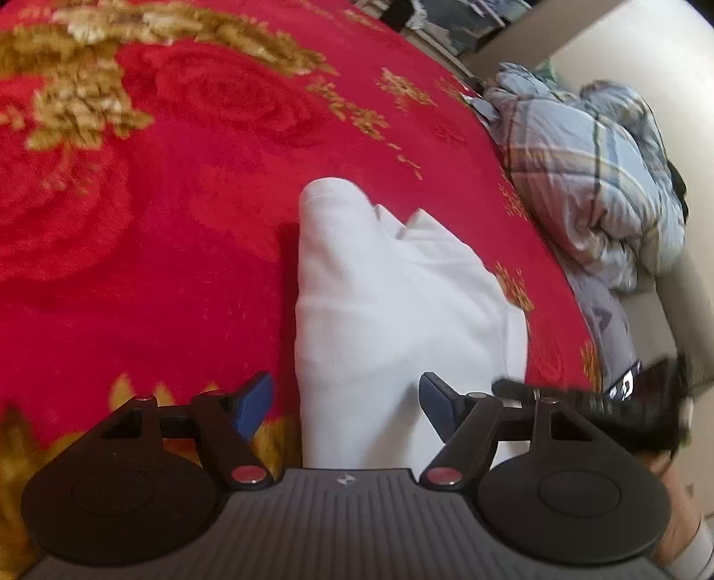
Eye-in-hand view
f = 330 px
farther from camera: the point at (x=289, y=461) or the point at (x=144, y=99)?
the point at (x=144, y=99)
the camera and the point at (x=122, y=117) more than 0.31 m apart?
nope
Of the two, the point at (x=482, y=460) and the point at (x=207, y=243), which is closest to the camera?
the point at (x=482, y=460)
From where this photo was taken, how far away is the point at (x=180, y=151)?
0.198 m
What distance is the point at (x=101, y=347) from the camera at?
0.121 m
